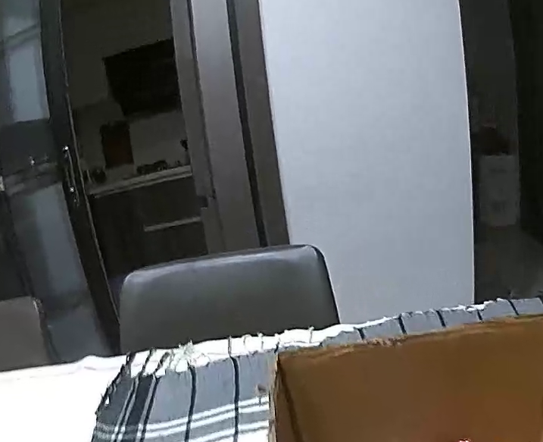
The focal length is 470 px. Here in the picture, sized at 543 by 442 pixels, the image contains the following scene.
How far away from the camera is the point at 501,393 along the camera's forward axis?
33.2cm

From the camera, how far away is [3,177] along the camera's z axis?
5.175ft

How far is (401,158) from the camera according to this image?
138.9cm

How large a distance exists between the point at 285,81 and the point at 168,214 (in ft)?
7.539

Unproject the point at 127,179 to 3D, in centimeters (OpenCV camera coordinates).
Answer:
(-115.4, -37.0, 363.2)

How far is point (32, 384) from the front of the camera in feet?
2.266

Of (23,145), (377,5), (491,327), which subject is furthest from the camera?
(23,145)

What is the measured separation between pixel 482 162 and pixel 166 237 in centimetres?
244.8

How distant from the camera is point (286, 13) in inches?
51.39

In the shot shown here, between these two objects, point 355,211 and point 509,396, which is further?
point 355,211

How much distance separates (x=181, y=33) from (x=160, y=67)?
2.058m

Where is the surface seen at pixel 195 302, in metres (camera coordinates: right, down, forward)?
(-0.128, 0.132, 0.766)

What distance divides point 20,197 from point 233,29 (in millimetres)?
965

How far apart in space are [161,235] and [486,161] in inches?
98.94

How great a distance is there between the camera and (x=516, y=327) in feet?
1.046

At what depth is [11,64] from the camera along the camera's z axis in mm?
1473

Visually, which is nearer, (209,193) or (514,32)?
(209,193)

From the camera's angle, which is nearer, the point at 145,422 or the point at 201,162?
the point at 145,422

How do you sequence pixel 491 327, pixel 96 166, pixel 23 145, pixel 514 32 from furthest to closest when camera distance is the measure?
pixel 96 166
pixel 514 32
pixel 23 145
pixel 491 327

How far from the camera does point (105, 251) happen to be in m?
3.543

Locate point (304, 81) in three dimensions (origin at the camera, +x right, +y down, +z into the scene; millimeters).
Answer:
(83, -418, 1351)

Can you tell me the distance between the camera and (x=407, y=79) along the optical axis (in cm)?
133.0

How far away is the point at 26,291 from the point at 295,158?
3.848ft
